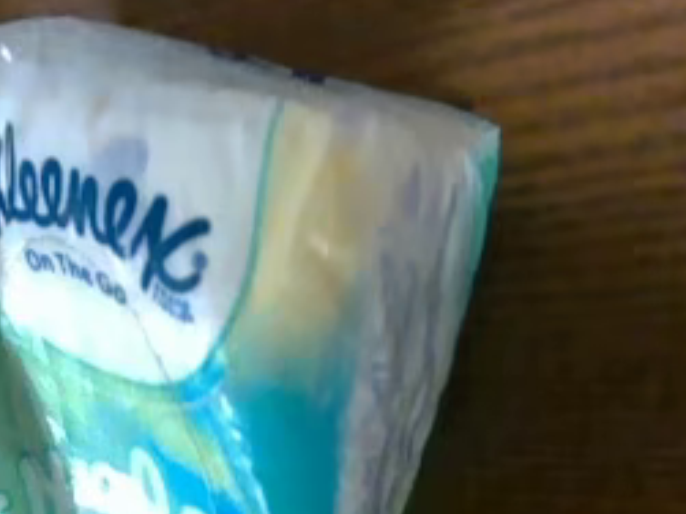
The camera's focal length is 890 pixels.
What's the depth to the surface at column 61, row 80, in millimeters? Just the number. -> 67
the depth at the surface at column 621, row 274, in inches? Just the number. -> 3.1
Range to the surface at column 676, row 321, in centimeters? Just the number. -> 7.7
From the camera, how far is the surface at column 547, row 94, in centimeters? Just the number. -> 7.8
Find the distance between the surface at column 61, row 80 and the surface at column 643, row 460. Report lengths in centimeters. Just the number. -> 6.0
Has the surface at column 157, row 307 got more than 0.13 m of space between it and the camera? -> no
